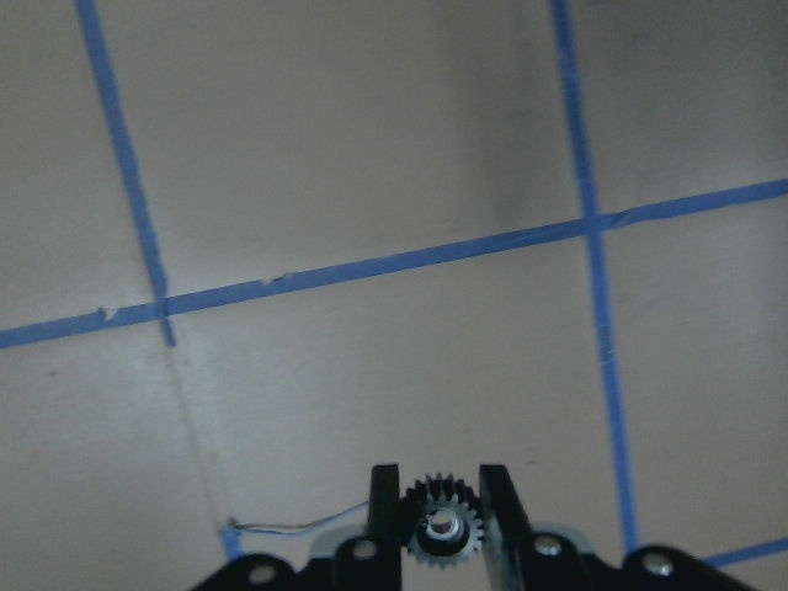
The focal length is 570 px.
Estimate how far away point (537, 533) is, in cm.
11.9
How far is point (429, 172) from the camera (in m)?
0.320
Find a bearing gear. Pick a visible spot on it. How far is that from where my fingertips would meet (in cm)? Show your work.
Where the fingertips would meet: at (438, 501), depth ~ 16.0 cm
Bearing gear: at (447, 536), depth ~ 15.2 cm
Ahead = object depth - fingertip depth = 15.2 - 16.0 = -0.8 cm
Right of the fingertips ~ 0.2 cm
Down from the fingertips ~ 0.6 cm
Total distance = sqrt(ahead**2 + right**2 + down**2) = sqrt((-0.8)**2 + 0.2**2 + 0.6**2) = 1.0 cm
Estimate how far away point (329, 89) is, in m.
0.307
